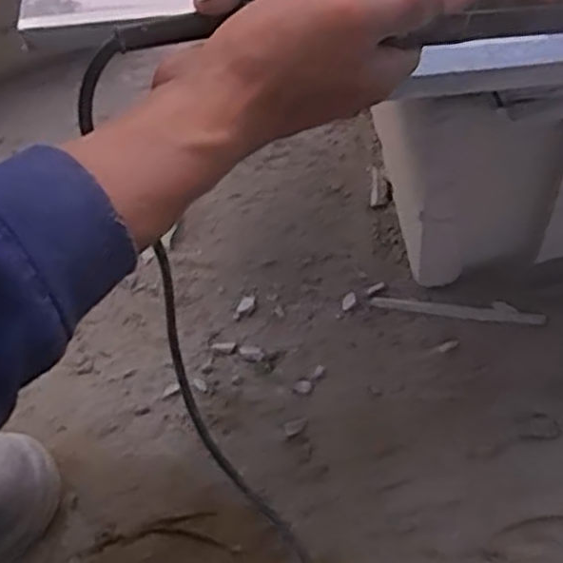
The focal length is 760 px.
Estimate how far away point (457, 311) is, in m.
0.640
